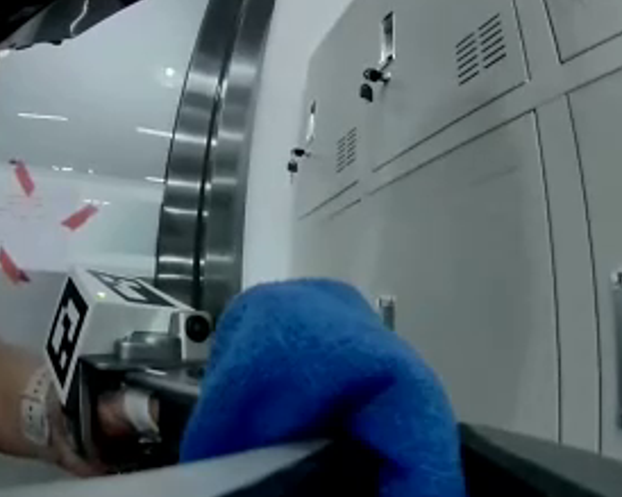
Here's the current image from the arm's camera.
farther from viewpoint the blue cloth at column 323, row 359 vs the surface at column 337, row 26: the surface at column 337, row 26
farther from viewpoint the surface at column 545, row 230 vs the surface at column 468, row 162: the surface at column 468, row 162
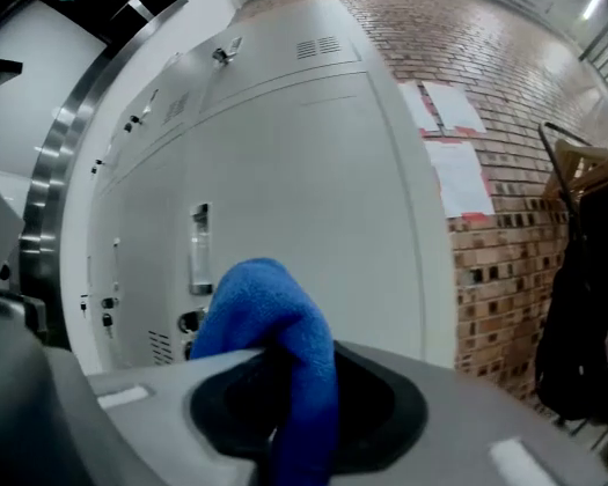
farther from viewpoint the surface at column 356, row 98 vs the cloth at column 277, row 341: the surface at column 356, row 98
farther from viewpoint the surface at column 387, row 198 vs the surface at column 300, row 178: the surface at column 300, row 178
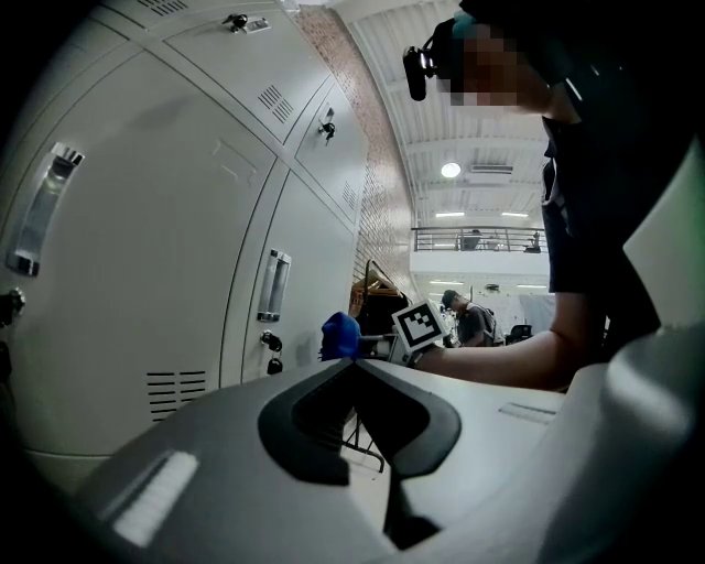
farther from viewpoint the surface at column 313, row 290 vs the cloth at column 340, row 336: the surface at column 313, row 290
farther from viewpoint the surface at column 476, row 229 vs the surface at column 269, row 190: the surface at column 476, row 229
